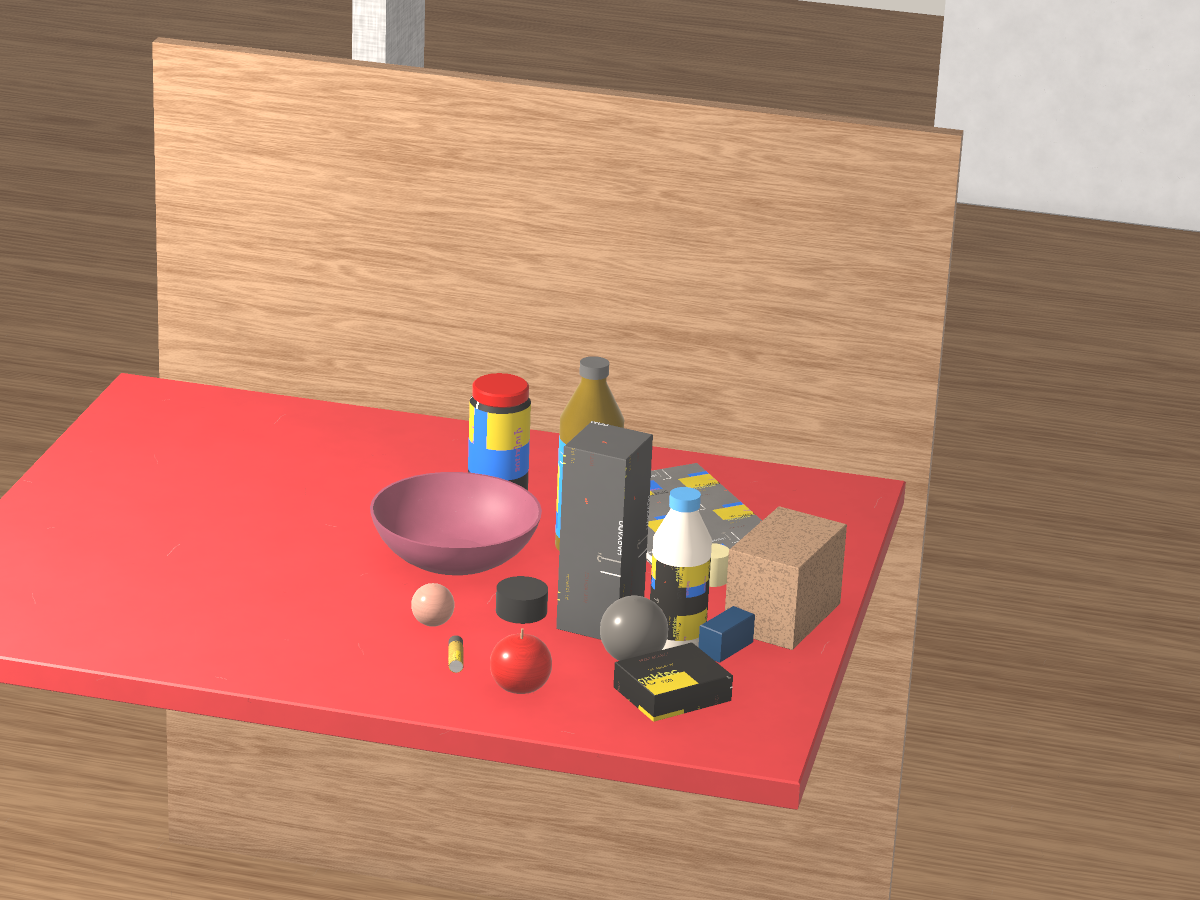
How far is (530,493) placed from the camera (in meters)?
3.25

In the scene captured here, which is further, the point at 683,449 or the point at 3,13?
the point at 3,13

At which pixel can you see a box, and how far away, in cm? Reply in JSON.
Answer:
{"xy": [787, 574], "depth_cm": 305.7}

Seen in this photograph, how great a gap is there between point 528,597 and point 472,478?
226 millimetres

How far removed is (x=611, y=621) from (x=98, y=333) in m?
2.73

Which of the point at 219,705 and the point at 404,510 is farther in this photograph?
the point at 404,510

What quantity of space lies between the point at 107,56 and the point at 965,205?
198.4 centimetres

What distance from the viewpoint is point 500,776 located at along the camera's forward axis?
3.91 metres

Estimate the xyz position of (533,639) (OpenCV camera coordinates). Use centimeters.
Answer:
(-6.3, 18.0, 297.4)

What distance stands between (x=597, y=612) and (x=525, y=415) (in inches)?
11.42

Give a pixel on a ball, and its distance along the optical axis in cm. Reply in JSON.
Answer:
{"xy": [432, 604], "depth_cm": 307.6}

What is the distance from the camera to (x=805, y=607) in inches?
121.68

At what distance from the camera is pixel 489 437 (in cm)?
327.5

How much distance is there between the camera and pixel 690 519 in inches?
119.05

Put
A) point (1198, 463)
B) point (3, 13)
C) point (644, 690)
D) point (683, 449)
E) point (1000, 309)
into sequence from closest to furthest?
point (644, 690) < point (683, 449) < point (1198, 463) < point (1000, 309) < point (3, 13)

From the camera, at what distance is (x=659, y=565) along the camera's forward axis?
304.0 cm

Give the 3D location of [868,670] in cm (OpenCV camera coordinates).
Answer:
(32.0, 26.3, 373.0)

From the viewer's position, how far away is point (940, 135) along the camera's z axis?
11.275ft

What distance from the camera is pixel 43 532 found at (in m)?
3.25
